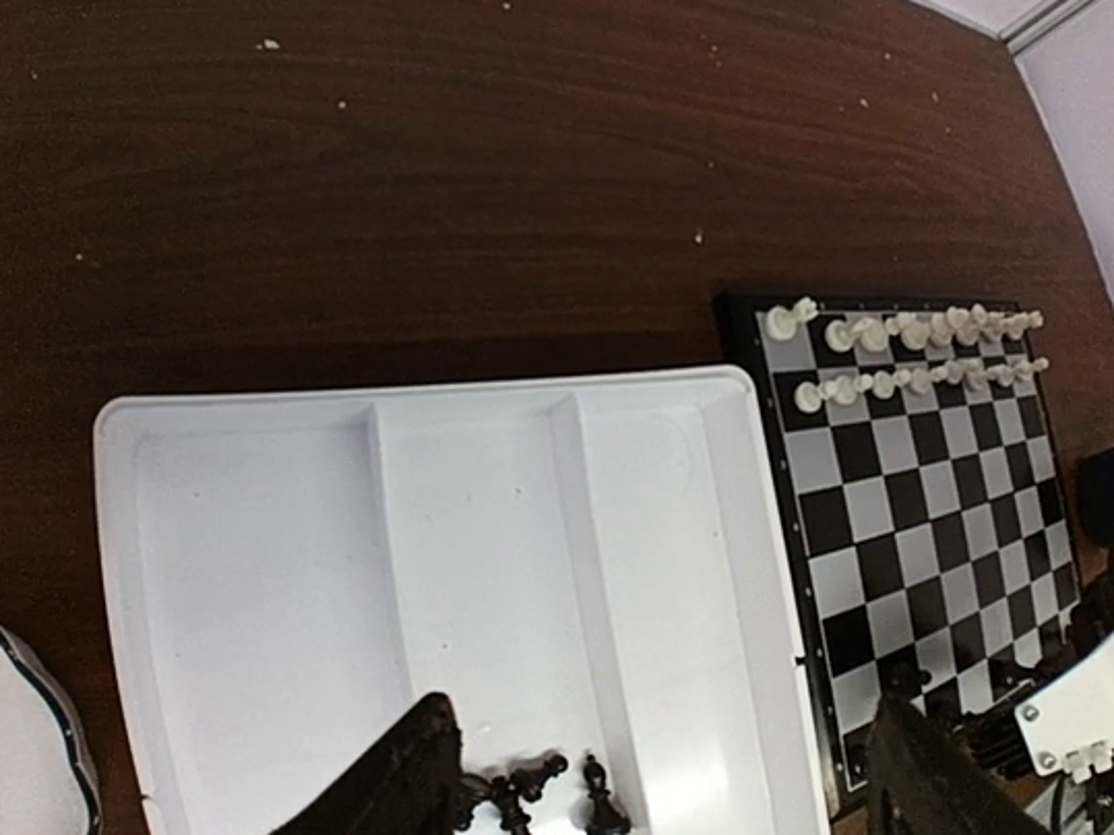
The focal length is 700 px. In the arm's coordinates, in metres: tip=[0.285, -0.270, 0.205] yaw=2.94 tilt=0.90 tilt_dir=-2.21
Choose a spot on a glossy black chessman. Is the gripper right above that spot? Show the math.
Glossy black chessman: pixel (610, 823)
Going straight down, the gripper lands at: (440, 658)
Error right in the image ≈ 0.071 m
Error up in the image ≈ -0.070 m
Image right, in the arm's axes = (cos(yaw), sin(yaw)) = (cos(2.94), sin(2.94)) = (-0.980, 0.200)
Image up, in the arm's axes = (-sin(yaw), cos(yaw)) = (-0.200, -0.980)
Move = error right × image right + error up × image up = 0.071 × (-0.980, 0.200) + (-0.070) × (-0.200, -0.980) = (-0.056, 0.083) m
Target = tip + move = (0.285, -0.270) + (-0.056, 0.083) = (0.229, -0.187) m
Length of the move = √((-0.056)² + 0.083²) = 0.100 m
Lined up (within 0.02 m)? 0.100 ≥ 0.02, so no
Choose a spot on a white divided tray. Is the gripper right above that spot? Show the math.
White divided tray: pixel (542, 550)
Going straight down, the gripper lands at: (440, 658)
Error right in the image ≈ 0.041 m
Error up in the image ≈ 0.047 m
Image right, in the arm's axes = (cos(yaw), sin(yaw)) = (cos(2.94), sin(2.94)) = (-0.980, 0.200)
Image up, in the arm's axes = (-sin(yaw), cos(yaw)) = (-0.200, -0.980)
Move = error right × image right + error up × image up = 0.041 × (-0.980, 0.200) + 0.047 × (-0.200, -0.980) = (-0.050, -0.038) m
Target = tip + move = (0.285, -0.270) + (-0.050, -0.038) = (0.235, -0.308) m
Length of the move = √((-0.050)² + (-0.038)²) = 0.063 m
Lined up (within 0.02 m)? 0.063 ≥ 0.02, so no
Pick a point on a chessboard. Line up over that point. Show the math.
Chessboard: pixel (933, 561)
Going straight down, the gripper lands at: (440, 658)
Error right in the image ≈ 0.268 m
Error up in the image ≈ 0.048 m
Image right, in the arm's axes = (cos(yaw), sin(yaw)) = (cos(2.94), sin(2.94)) = (-0.980, 0.200)
Image up, in the arm's axes = (-sin(yaw), cos(yaw)) = (-0.200, -0.980)
Move = error right × image right + error up × image up = 0.268 × (-0.980, 0.200) + 0.048 × (-0.200, -0.980) = (-0.272, 0.007) m
Target = tip + move = (0.285, -0.270) + (-0.272, 0.007) = (0.013, -0.263) m
Length of the move = √((-0.272)² + 0.007²) = 0.272 m
Already lined up (within 0.02 m)? 0.272 ≥ 0.02, so no
